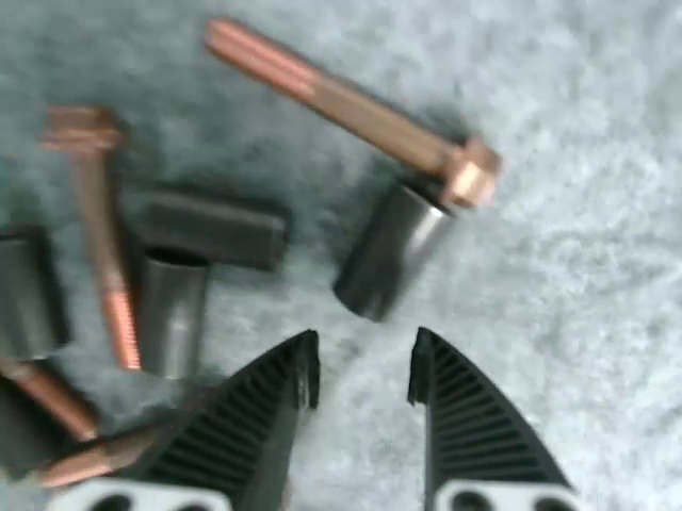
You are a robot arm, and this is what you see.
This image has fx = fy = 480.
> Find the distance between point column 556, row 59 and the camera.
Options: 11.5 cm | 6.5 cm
11.5 cm
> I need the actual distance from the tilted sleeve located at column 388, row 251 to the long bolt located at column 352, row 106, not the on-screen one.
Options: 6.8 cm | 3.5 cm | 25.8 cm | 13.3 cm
3.5 cm
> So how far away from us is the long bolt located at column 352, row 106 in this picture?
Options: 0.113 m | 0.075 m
0.113 m
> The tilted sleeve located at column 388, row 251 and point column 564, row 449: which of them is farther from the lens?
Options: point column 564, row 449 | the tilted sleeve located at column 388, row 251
point column 564, row 449
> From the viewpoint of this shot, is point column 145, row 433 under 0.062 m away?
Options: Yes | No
No
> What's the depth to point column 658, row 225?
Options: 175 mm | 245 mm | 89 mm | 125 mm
125 mm
